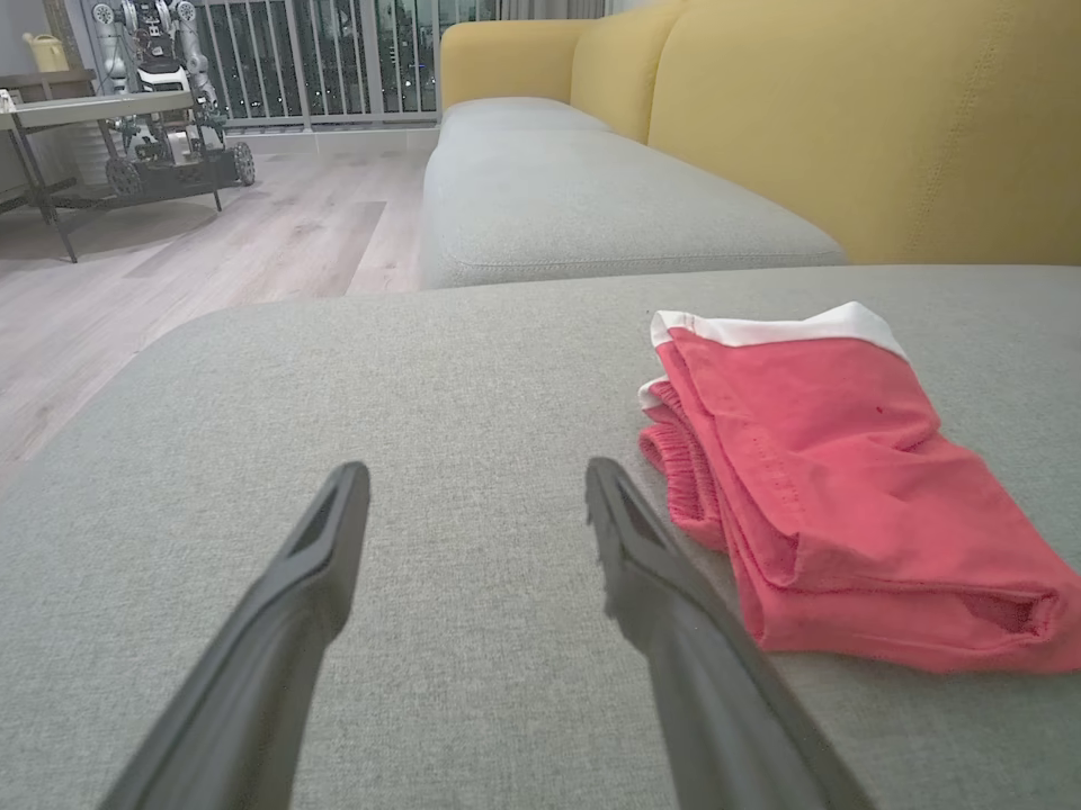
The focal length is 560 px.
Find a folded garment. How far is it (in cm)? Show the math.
Location: (834, 473)
Edge pixels: (682, 313), (974, 671)
Size in pixels = sqrt((974 - 682)^2 + (671 - 313)^2) = 462 px
True size ≈ 17.2 cm
Distance from the camera = focal length * true size / size in pixels = 560 * 17.2 / 462 = 20.8 cm
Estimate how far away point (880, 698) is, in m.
0.18
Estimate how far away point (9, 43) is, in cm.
260.3
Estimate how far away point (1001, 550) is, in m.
0.18
